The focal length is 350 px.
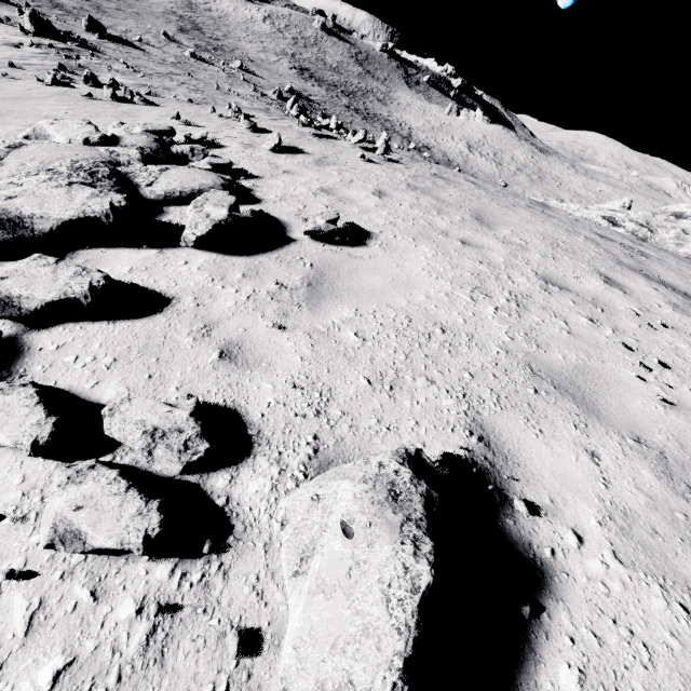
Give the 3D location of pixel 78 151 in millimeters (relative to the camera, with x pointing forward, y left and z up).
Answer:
(5496, 4251, 3083)

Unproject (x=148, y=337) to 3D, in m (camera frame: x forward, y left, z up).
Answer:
(2.93, 1.67, 0.07)

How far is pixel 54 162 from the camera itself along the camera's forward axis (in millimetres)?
5234

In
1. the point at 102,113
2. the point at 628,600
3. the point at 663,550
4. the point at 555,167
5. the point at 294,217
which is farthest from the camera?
the point at 555,167

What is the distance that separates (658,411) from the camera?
9.40 ft

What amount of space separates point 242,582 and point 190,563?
29 centimetres

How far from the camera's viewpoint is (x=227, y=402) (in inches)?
97.3

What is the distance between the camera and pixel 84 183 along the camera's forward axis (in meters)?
4.59

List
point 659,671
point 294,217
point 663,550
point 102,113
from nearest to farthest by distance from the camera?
point 659,671, point 663,550, point 294,217, point 102,113

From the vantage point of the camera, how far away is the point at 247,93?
33.9 meters

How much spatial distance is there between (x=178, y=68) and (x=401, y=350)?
41075 millimetres

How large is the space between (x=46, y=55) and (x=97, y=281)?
930 inches

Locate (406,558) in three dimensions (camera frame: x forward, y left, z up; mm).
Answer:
(1449, -256, -894)

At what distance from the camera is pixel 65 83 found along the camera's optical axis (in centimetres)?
1288

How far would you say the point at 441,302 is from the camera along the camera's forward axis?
12.6ft

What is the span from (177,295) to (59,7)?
56.9 meters

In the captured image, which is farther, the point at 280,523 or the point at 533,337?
the point at 533,337

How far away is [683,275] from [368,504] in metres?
7.55

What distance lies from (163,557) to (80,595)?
0.36 meters

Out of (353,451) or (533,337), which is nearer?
(353,451)

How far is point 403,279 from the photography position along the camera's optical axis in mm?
4195

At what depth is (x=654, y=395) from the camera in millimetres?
3023
